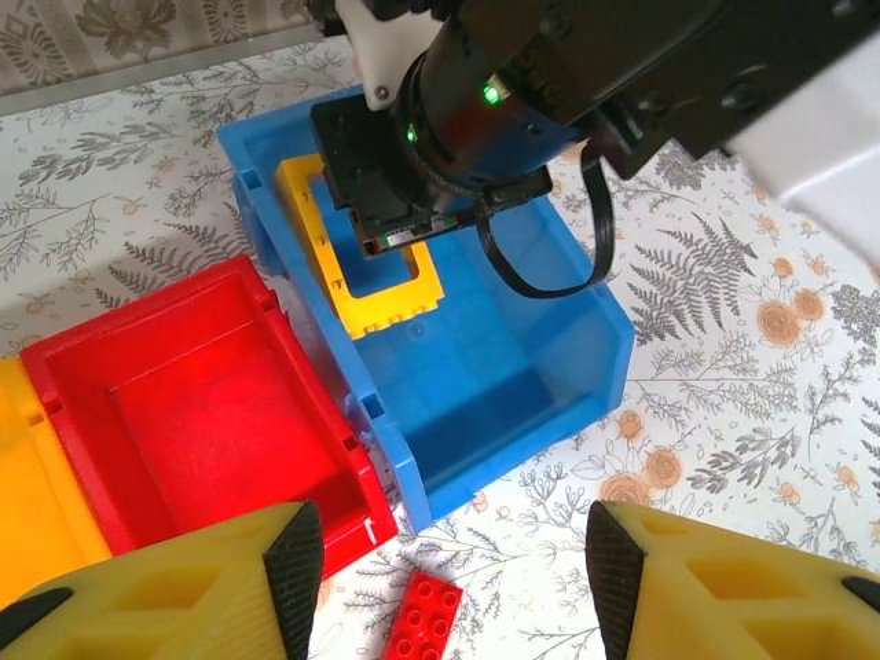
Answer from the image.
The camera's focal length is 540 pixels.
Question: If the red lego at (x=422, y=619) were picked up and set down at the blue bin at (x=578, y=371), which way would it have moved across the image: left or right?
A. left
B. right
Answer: B

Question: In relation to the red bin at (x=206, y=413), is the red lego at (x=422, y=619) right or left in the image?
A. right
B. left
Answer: A

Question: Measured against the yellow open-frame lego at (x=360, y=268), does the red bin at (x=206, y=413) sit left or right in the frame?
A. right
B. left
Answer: B

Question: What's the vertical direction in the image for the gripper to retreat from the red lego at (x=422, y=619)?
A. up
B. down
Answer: A

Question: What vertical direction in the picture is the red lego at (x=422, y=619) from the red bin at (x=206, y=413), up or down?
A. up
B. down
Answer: B

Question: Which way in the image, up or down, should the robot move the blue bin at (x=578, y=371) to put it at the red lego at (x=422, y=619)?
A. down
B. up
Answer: A

